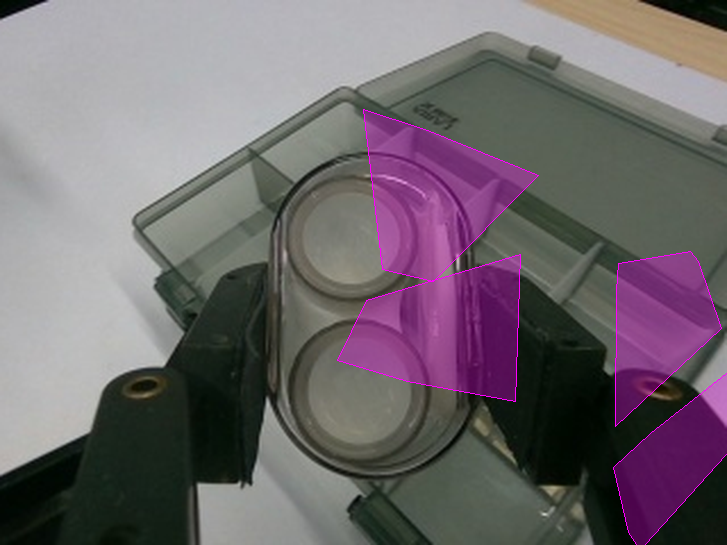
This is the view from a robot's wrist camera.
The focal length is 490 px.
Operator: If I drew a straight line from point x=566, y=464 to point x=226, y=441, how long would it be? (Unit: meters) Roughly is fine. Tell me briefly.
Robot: Roughly 0.05 metres in a straight line.
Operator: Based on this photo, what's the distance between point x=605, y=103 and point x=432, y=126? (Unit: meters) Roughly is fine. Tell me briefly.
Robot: About 0.11 metres apart.
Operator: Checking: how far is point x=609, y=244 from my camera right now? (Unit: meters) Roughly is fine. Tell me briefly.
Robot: Roughly 0.19 metres.
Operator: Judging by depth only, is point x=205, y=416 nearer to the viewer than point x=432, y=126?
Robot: yes
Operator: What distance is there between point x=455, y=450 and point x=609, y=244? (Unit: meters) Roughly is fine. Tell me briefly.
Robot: Close to 0.10 metres.
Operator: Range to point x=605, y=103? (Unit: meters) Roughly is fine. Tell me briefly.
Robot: Somewhere near 0.30 metres.
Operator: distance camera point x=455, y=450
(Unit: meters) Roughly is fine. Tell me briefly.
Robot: About 0.19 metres.
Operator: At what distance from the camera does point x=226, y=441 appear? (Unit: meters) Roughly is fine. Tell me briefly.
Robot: Looks like 0.07 metres.
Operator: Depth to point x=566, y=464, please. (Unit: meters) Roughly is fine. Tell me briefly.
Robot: I'd estimate 0.07 metres.
